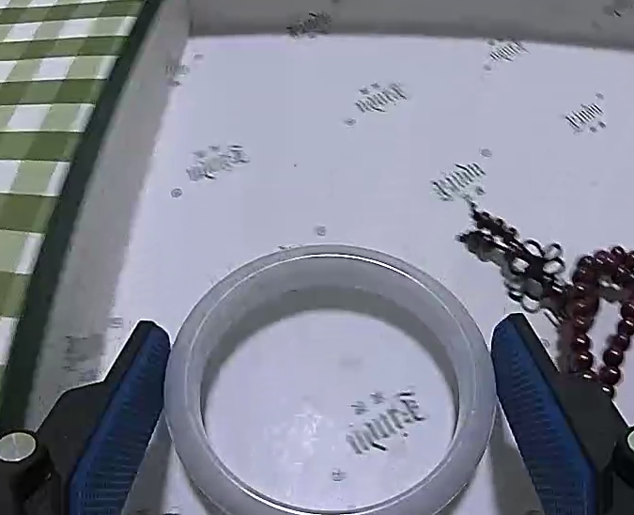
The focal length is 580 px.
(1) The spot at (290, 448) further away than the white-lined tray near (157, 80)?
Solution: Nope.
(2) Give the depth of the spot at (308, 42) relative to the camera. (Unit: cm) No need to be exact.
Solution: Around 21 centimeters.
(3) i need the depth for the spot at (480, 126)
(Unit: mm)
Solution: Approximately 180 millimeters.
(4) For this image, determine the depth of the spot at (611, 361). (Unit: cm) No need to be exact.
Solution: Depth: 12 centimeters.
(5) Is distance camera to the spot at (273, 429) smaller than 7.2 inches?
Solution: Yep.
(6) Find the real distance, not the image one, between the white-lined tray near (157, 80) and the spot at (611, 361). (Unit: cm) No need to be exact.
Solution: It comes to 16 centimeters.
